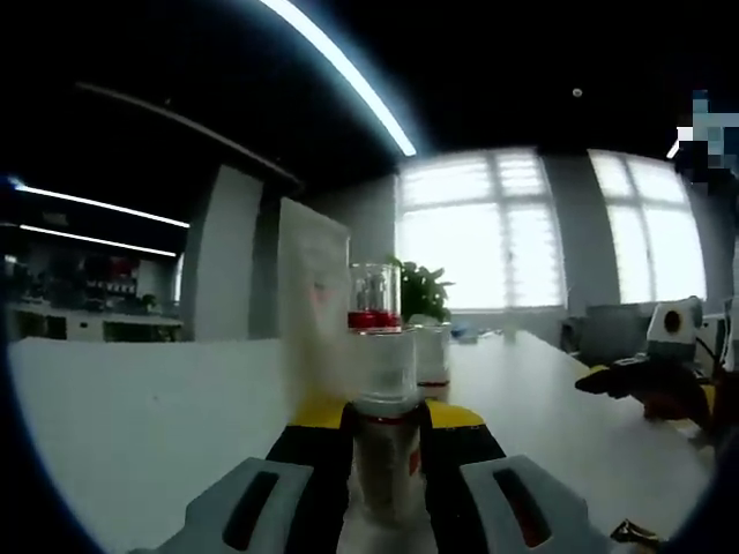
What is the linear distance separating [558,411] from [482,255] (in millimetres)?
2224

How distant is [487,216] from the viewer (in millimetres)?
2255

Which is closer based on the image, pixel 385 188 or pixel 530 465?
pixel 530 465

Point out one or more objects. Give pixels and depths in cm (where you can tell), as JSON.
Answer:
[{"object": "white table", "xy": [139, 440]}, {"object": "small white jar", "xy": [431, 352]}, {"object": "tall white tube", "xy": [314, 289], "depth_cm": 12.3}, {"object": "small clear-capped bottle", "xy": [385, 440]}, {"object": "clear cap", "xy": [374, 302]}]

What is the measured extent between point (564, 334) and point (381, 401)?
7.734 feet

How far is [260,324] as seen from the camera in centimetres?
320.2

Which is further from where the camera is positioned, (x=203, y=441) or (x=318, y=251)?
(x=203, y=441)

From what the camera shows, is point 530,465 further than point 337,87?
No

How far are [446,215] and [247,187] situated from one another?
2.340m

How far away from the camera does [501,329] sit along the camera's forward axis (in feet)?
6.803

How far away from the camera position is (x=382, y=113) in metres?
1.666

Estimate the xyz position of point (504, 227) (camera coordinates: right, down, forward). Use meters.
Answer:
(1.227, -0.636, 2.177)

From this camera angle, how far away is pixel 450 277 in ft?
7.763

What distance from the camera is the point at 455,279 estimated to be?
2.345 metres

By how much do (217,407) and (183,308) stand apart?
267.9cm

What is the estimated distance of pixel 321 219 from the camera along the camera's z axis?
135 millimetres

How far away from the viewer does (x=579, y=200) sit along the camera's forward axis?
1.797 metres

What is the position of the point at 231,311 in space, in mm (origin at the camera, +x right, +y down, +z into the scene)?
(-1619, 210, 2302)
